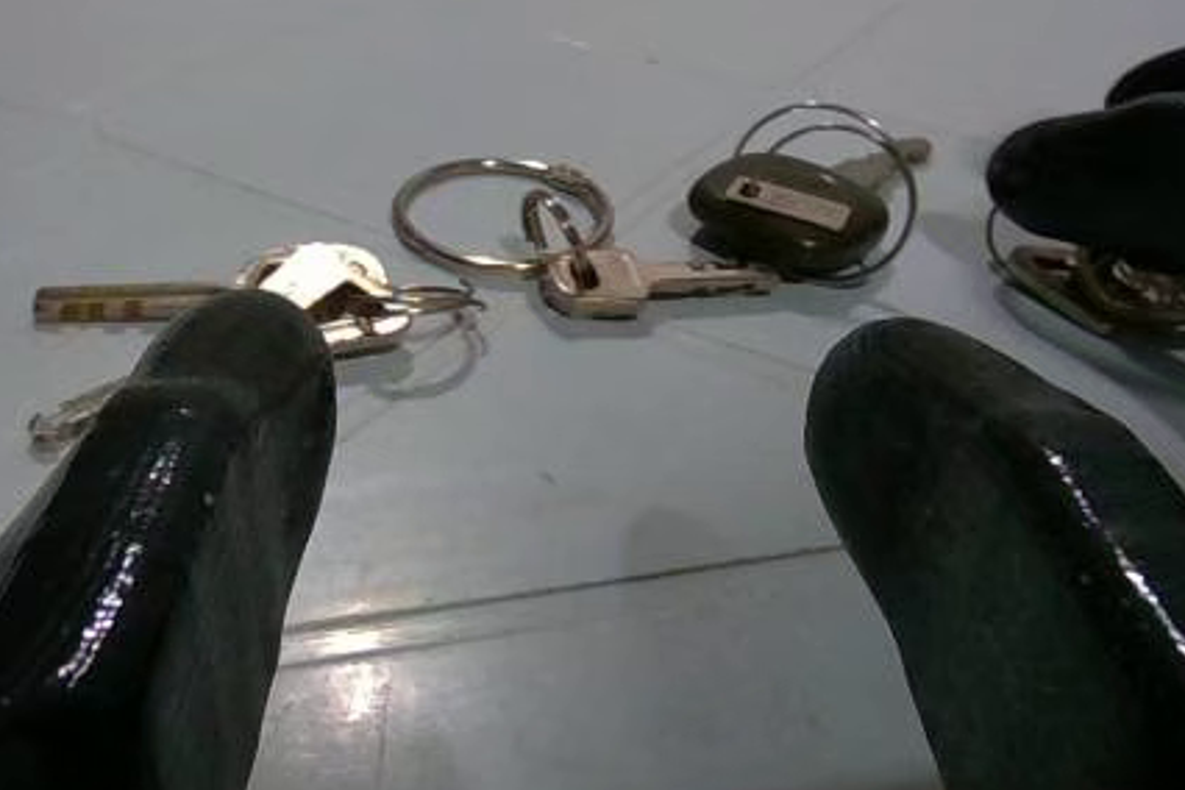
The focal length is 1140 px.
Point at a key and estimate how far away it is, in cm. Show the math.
Location: (627, 279)
Endpoints: (541, 282), (777, 282)
Span in pixels = 777 - 541 = 236 px
True span: about 4.4 cm
Distance = focal length * true span / span in pixels = 1140 * 4.4 / 236 = 21.3 cm
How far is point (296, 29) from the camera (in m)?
0.30
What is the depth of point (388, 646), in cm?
13.3
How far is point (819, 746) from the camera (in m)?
0.12
